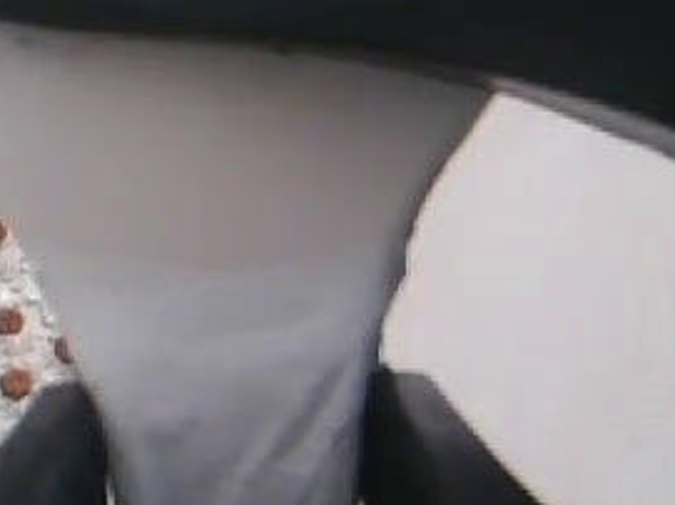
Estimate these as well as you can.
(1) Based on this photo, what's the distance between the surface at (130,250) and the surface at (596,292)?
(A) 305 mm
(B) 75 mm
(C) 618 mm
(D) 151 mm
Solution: A
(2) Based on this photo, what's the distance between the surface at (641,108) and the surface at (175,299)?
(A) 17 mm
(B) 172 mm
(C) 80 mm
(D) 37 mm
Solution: D
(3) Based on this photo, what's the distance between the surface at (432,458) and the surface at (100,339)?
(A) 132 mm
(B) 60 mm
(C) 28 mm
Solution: C
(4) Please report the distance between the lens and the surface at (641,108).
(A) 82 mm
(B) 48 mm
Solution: A
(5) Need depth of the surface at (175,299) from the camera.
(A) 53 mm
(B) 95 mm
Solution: B
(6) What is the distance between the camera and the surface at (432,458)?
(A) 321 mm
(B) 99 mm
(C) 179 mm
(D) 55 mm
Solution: B
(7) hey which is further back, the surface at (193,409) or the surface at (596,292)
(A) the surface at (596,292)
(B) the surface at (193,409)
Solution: A
